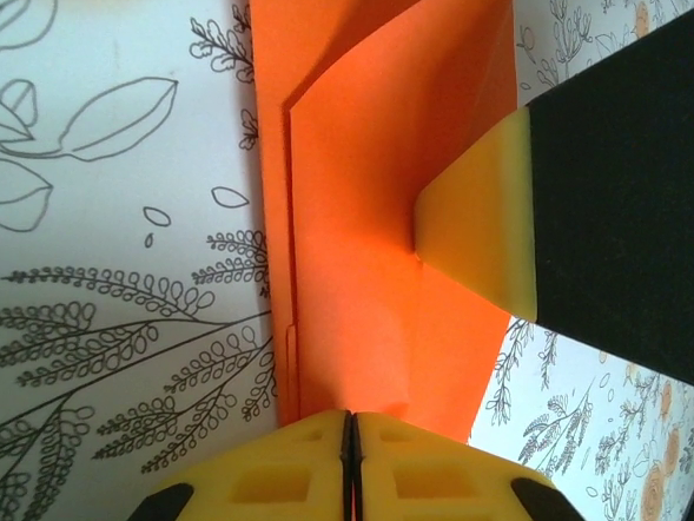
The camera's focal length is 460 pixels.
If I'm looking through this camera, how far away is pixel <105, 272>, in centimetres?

7

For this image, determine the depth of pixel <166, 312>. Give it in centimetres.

7

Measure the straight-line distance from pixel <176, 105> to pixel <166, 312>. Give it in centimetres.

3

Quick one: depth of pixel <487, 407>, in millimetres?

137

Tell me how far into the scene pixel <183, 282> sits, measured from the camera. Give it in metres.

0.08

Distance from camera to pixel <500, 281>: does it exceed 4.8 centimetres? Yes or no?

yes

